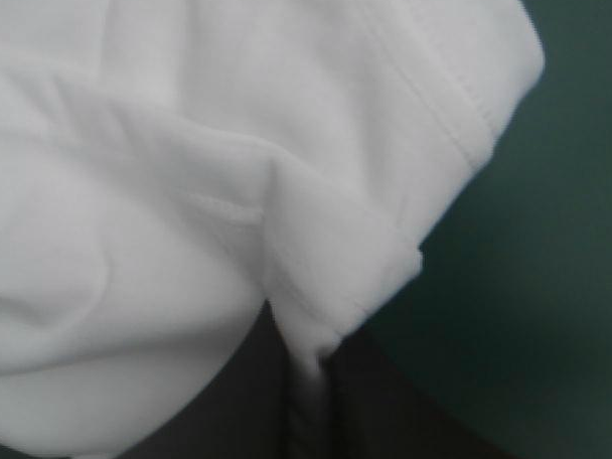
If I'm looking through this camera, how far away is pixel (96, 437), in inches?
5.2 in

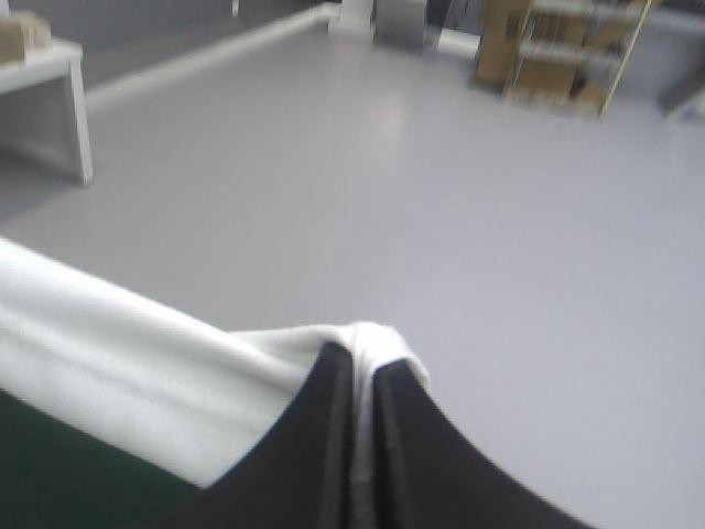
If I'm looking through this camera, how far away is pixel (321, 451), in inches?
3.0 in

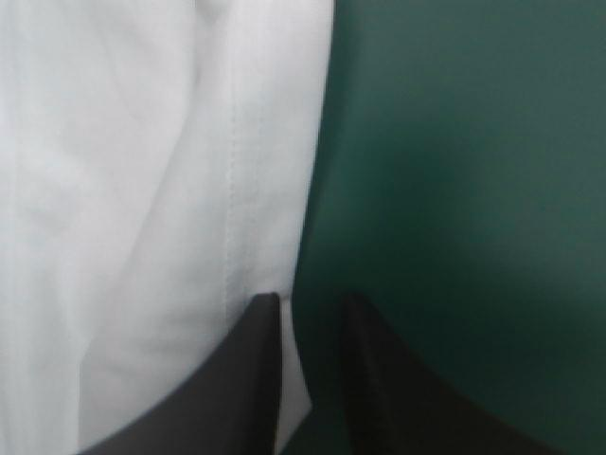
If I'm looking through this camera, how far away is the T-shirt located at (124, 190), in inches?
5.1 in

